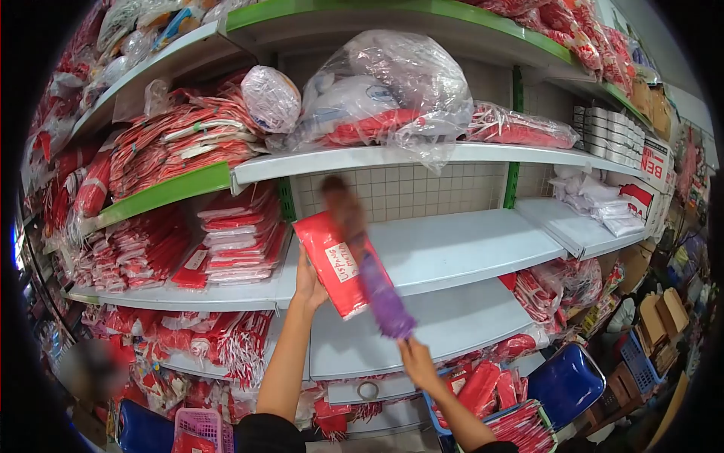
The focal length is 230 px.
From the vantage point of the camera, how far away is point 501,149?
15.24 inches

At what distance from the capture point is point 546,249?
584mm

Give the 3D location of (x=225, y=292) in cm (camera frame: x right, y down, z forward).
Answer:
(-38.0, 16.7, 50.0)

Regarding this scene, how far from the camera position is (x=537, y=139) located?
450 millimetres

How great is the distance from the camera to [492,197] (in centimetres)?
87.6

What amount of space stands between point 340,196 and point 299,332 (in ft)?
0.912

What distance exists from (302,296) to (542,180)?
3.699ft

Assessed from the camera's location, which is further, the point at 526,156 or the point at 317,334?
the point at 317,334

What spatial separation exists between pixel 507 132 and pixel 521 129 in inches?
1.98

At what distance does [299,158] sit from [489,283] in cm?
95.8

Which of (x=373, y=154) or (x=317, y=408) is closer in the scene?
(x=373, y=154)

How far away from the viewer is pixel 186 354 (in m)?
0.576

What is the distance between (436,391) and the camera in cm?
33.1

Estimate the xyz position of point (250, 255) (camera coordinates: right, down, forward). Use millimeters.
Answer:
(-297, 68, 512)

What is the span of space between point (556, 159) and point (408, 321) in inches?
19.88

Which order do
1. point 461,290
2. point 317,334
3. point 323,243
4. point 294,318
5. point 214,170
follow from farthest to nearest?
point 461,290 → point 317,334 → point 323,243 → point 294,318 → point 214,170

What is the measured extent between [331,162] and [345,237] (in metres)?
0.164

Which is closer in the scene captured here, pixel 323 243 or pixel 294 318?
pixel 294 318

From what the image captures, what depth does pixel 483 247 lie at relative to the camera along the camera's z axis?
2.046 feet

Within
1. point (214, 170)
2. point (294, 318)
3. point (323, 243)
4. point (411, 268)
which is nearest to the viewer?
point (214, 170)

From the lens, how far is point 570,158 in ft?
1.380

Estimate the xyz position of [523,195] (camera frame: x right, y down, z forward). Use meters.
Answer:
(0.731, -0.157, 0.933)

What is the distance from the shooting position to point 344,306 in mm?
454
